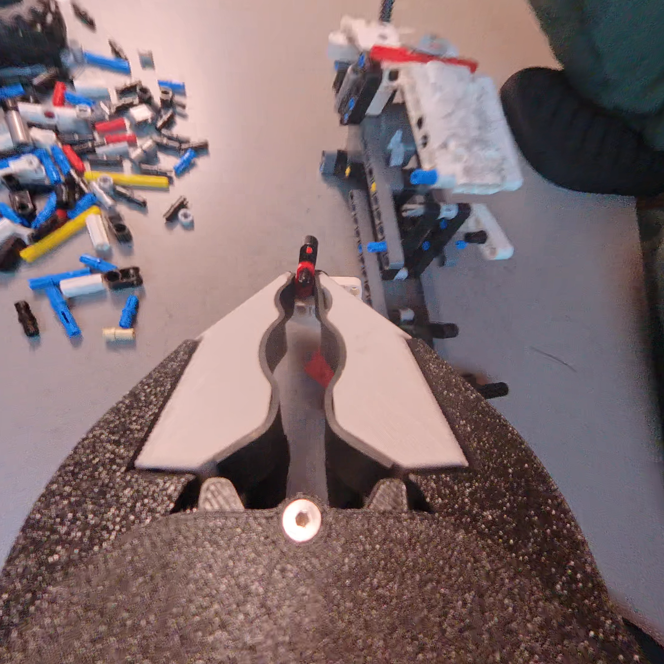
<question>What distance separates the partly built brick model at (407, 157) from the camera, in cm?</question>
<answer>16.9</answer>
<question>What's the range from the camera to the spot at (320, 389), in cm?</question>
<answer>17.2</answer>
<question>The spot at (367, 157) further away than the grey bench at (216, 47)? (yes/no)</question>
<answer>No</answer>
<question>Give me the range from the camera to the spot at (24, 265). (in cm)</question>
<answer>14.1</answer>
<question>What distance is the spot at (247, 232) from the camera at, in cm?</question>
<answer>18.2</answer>
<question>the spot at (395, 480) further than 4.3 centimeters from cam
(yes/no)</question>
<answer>Yes</answer>
